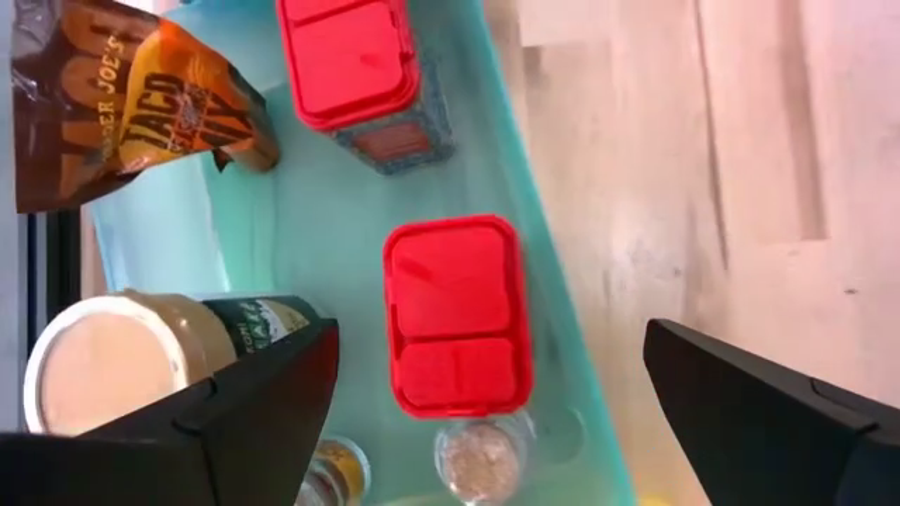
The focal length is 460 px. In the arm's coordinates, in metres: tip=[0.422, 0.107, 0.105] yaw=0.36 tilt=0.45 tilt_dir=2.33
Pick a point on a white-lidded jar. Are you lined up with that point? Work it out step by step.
White-lidded jar: pixel (104, 380)
Spot straight below the gripper: (508, 324)
Offset right in the picture ≈ -0.117 m
Offset up in the picture ≈ -0.015 m
Picture right, in the arm's axes = (cos(yaw), sin(yaw)) = (cos(0.36), sin(0.36)) = (0.936, 0.352)
Picture up, in the arm's axes = (-sin(yaw), cos(yaw)) = (-0.352, 0.936)
Move = offset right × picture right + offset up × picture up = -0.117 × (0.936, 0.352) + (-0.015) × (-0.352, 0.936) = (-0.104, -0.055) m
New position = tip + move = (0.422, 0.107) + (-0.104, -0.055) = (0.318, 0.052) m
Length of the move = √((-0.104)² + (-0.055)²) = 0.118 m
Lined up (within 0.02 m)? 0.118 ≥ 0.02, so no
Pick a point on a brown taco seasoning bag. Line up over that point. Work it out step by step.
Brown taco seasoning bag: pixel (127, 92)
Spot straight below the gripper: (508, 324)
Offset right in the picture ≈ -0.161 m
Offset up in the picture ≈ 0.096 m
Picture right, in the arm's axes = (cos(yaw), sin(yaw)) = (cos(0.36), sin(0.36)) = (0.936, 0.352)
Picture up, in the arm's axes = (-sin(yaw), cos(yaw)) = (-0.352, 0.936)
Move = offset right × picture right + offset up × picture up = -0.161 × (0.936, 0.352) + 0.096 × (-0.352, 0.936) = (-0.184, 0.033) m
New position = tip + move = (0.422, 0.107) + (-0.184, 0.033) = (0.238, 0.140) m
Length of the move = √((-0.184)² + 0.033²) = 0.187 m
Lined up to begin with (within 0.02 m)? 0.187 ≥ 0.02, so no
